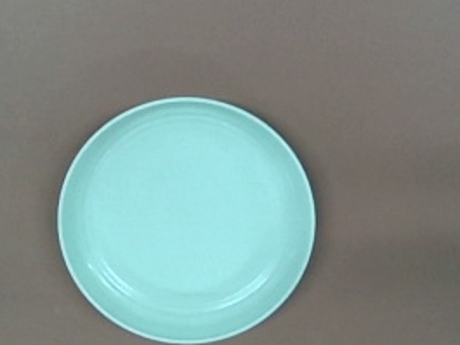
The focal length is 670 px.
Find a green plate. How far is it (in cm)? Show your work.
Pixel: (188, 219)
Endpoints: (58, 221), (315, 221)
Size in pixels = 315 - 58 = 257 px
Actual size ~ 19.9 cm
Distance = focal length * actual size / size in pixels = 670 * 19.9 / 257 = 51.9 cm
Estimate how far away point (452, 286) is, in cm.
55.6
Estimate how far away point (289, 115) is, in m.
0.529
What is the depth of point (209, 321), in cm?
55.0
